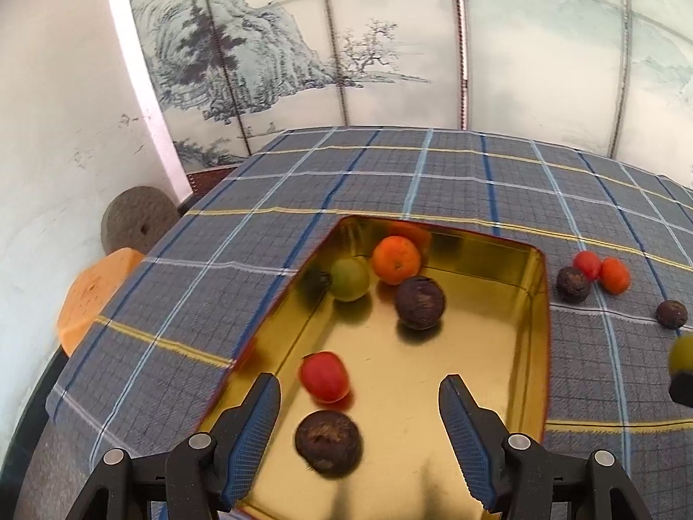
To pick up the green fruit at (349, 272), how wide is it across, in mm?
30 mm

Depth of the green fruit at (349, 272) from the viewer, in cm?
24.3 cm

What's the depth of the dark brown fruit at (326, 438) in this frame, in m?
0.162 m

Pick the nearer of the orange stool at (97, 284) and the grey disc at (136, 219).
the orange stool

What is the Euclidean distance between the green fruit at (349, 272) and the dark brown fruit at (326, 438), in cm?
12.8 cm

